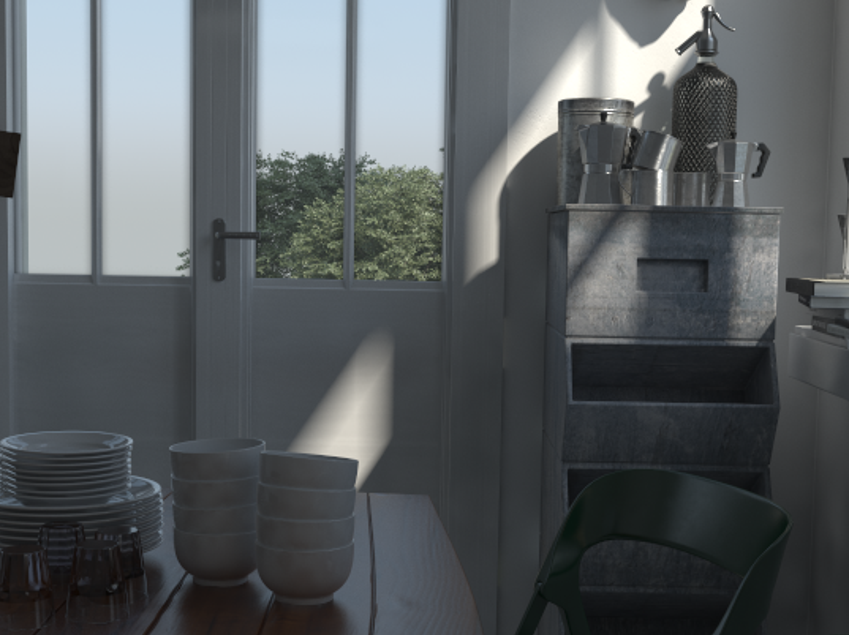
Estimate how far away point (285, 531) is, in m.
1.981
